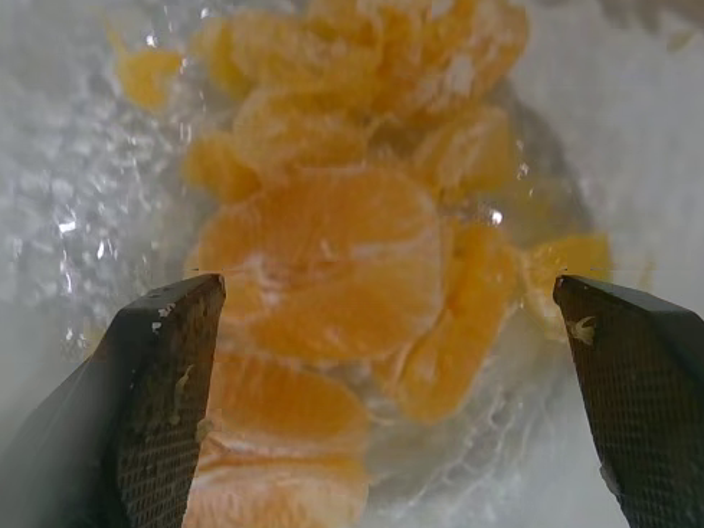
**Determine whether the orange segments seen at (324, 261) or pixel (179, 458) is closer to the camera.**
pixel (179, 458)

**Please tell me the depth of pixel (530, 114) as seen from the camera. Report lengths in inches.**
5.3

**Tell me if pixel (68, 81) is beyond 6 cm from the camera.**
Yes.

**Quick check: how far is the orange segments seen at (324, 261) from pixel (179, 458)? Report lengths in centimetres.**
5.1

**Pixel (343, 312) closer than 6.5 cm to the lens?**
No.

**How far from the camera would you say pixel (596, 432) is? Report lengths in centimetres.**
9.2

